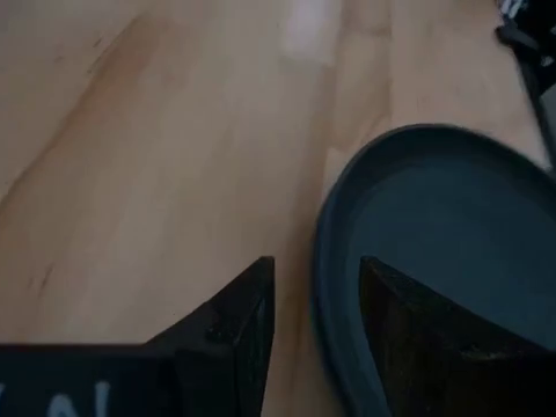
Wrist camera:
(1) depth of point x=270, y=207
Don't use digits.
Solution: Twenty centimetres.
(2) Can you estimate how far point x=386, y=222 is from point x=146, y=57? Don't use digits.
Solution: Seventeen centimetres.
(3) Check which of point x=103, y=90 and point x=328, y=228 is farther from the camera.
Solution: Point x=103, y=90.
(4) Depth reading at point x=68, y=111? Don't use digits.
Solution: Nineteen centimetres.
